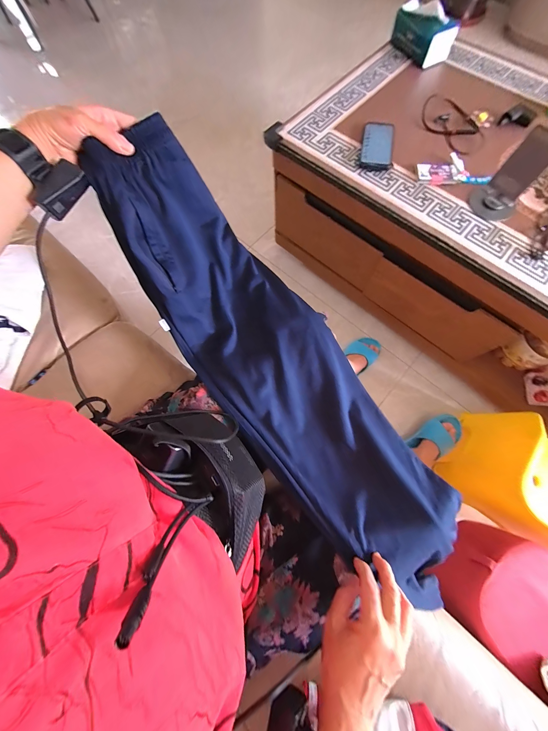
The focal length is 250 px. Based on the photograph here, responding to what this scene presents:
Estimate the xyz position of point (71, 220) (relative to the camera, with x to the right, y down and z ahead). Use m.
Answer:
(-0.879, -0.628, 1.076)

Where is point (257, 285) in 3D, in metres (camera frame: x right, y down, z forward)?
(-0.030, -0.148, 0.462)

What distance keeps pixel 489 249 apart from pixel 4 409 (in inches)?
32.07

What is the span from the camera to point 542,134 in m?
0.439

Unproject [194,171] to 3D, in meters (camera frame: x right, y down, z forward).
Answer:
(-0.127, -0.309, 0.395)

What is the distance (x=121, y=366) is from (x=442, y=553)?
0.631 metres

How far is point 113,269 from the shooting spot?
1.015 metres

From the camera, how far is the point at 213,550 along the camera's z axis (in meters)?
0.254

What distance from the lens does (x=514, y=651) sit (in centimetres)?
48.3

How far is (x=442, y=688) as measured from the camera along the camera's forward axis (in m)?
0.345

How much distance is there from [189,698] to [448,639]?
0.435 meters

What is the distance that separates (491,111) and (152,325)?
3.879ft

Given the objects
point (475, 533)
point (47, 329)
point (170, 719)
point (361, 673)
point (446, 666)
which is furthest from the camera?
point (475, 533)

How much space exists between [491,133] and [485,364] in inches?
24.47

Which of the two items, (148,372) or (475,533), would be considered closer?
(148,372)

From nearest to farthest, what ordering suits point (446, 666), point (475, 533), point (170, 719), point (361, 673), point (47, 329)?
point (170, 719) < point (361, 673) < point (446, 666) < point (47, 329) < point (475, 533)

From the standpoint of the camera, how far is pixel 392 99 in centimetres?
67.9

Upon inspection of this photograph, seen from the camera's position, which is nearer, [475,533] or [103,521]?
[103,521]

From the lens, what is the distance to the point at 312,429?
1.391 ft

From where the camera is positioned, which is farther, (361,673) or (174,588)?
(361,673)

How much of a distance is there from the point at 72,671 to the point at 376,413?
43.9cm

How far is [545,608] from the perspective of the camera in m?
0.511

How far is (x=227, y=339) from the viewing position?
1.476 feet
